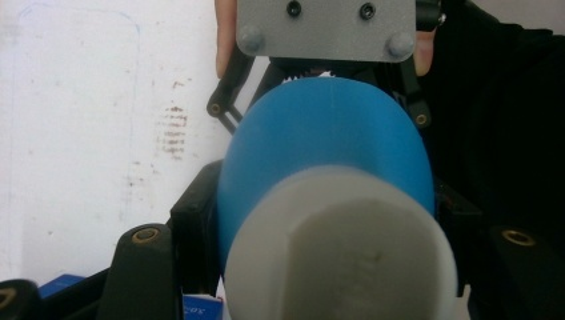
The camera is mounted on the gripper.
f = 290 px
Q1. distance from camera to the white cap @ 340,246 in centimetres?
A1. ~5.9 cm

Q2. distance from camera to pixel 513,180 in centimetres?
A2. ~36.9 cm

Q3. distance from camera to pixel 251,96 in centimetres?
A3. ~38.4 cm

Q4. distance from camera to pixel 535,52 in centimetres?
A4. ~38.9 cm

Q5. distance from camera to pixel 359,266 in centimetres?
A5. ~5.9 cm

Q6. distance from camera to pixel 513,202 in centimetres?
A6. ~36.7 cm

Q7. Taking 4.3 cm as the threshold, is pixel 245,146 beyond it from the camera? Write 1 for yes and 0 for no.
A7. 1

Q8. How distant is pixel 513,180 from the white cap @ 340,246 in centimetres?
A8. ~42.1 cm

